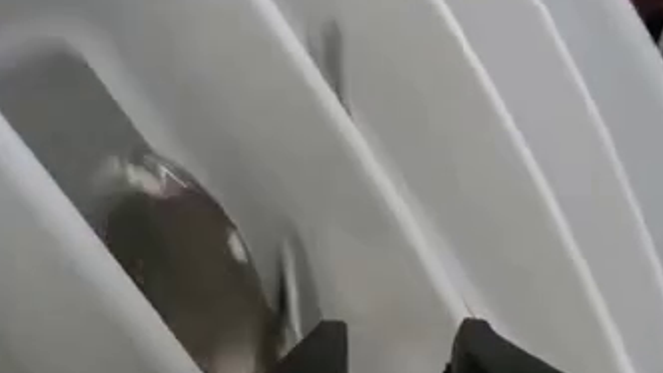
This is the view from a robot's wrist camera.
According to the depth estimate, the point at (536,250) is 18.8 cm from the camera.
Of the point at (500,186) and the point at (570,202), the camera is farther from the point at (570,202).
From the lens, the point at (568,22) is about 26.2 cm away.
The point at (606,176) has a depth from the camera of 23.9 cm.
